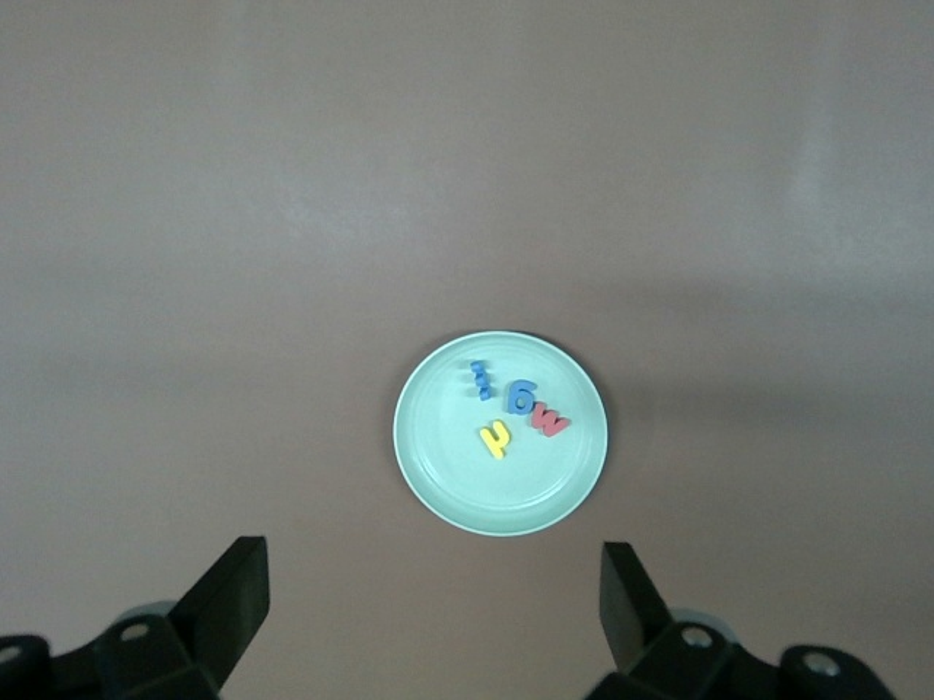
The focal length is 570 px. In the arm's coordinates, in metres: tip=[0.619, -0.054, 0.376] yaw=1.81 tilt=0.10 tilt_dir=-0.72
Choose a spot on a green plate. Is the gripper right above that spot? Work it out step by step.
Green plate: at (517, 495)
Going straight down, the gripper lands at: (493, 363)
Offset right in the image ≈ 0.021 m
Offset up in the image ≈ -0.133 m
Image right, in the arm's axes = (cos(yaw), sin(yaw)) = (cos(1.81), sin(1.81)) = (-0.237, 0.972)
Image up, in the arm's axes = (-sin(yaw), cos(yaw)) = (-0.972, -0.237)
Move = offset right * image right + offset up * image up = 0.021 * (-0.237, 0.972) + (-0.133) * (-0.972, -0.237) = (0.124, 0.052) m
Goal = tip + move = (0.619, -0.054) + (0.124, 0.052) = (0.743, -0.002) m
Length of the move = sqrt(0.124^2 + 0.052^2) = 0.134 m
Lined up (within 0.02 m)? 0.134 >= 0.02, so no
